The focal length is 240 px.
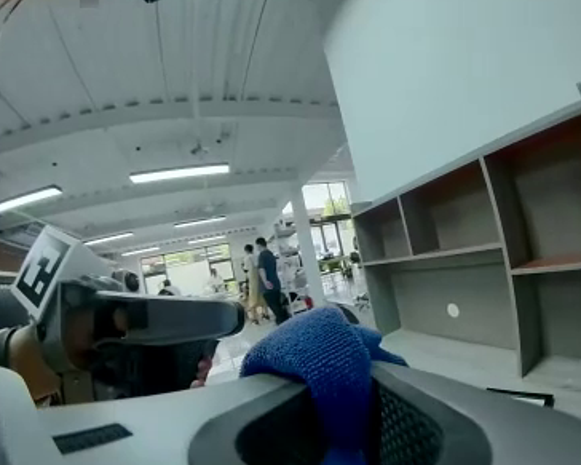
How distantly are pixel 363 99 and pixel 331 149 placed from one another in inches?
103.00

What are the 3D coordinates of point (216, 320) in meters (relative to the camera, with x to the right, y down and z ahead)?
(-0.051, 0.057, 0.157)

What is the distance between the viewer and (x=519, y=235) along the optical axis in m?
0.412

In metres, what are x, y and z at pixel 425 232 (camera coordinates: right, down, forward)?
(0.445, -0.001, 0.713)

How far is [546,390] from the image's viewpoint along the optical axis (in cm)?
26.2

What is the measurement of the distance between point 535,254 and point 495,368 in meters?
0.322

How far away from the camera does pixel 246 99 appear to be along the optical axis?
2.444 m

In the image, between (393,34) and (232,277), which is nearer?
(393,34)

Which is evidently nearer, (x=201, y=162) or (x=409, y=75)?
(x=409, y=75)

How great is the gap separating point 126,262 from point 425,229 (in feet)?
19.031

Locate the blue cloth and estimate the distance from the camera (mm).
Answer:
(318,374), 83 mm

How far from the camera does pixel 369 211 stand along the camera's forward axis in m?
0.916

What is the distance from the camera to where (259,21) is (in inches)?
59.39

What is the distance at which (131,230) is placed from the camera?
4594 millimetres

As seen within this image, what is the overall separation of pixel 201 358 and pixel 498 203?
0.597m

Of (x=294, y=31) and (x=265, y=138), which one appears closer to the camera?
(x=294, y=31)

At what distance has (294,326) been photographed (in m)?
0.102

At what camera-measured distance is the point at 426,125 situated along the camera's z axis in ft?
2.259
